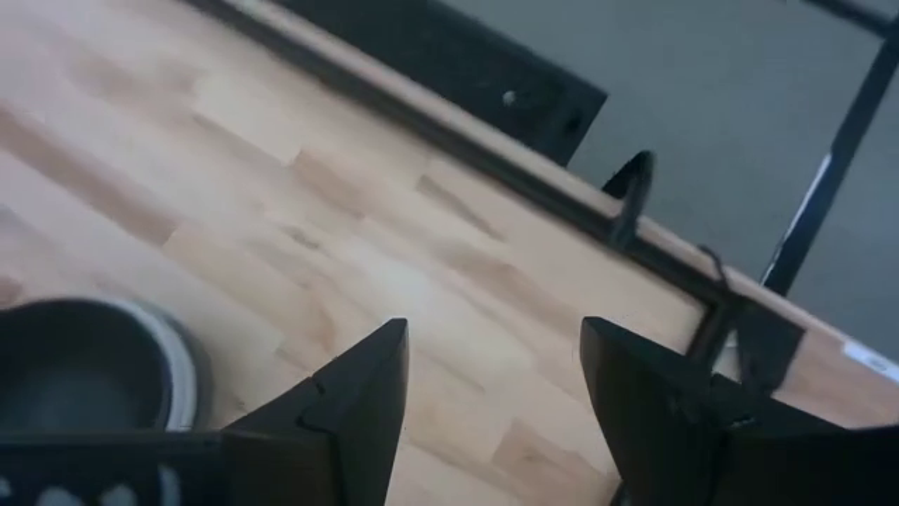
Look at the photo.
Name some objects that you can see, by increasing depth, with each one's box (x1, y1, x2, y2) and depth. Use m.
black round bowl: [0, 299, 197, 433]; 0.329 m
black metal bracket: [735, 306, 803, 396]; 0.399 m
black metal bracket: [603, 150, 655, 252]; 0.422 m
black metal frame: [761, 0, 899, 295]; 1.294 m

